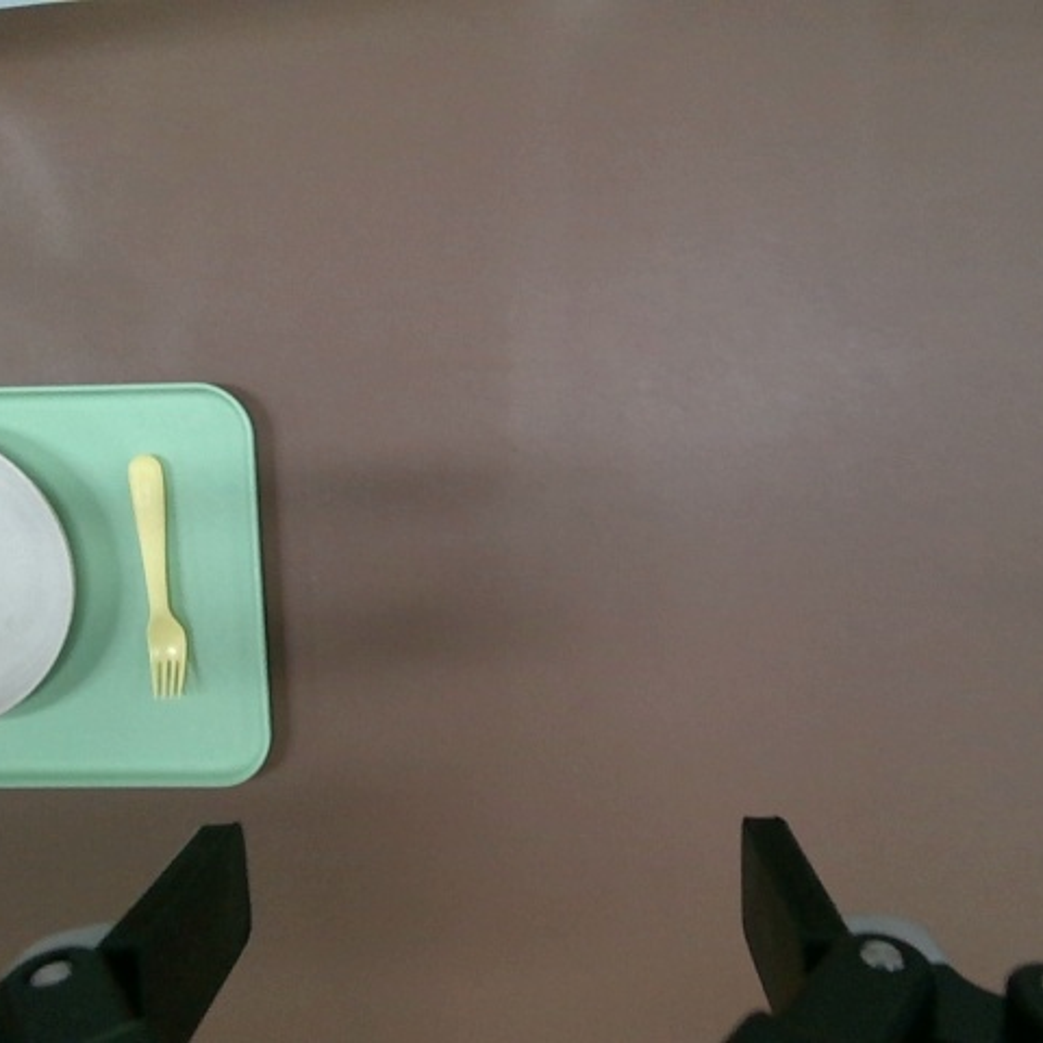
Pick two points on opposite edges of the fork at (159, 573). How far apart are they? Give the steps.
True span ~ 16.2 cm
Edge pixels: (146, 454), (173, 698)
Span in the image = sqrt((173 - 146)**2 + (698 - 454)**2) = 245 px
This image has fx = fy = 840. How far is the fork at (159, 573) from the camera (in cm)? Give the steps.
Distance = focal length * true span / span in the image = 840 * 16.2 / 245 = 55.5 cm
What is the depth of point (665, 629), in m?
0.546
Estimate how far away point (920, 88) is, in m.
0.502
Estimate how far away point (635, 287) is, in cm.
52.1
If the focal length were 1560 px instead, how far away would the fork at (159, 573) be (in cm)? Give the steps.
Distance = focal length * true span / span in the image = 1560 * 16.2 / 245 = 103.2 cm
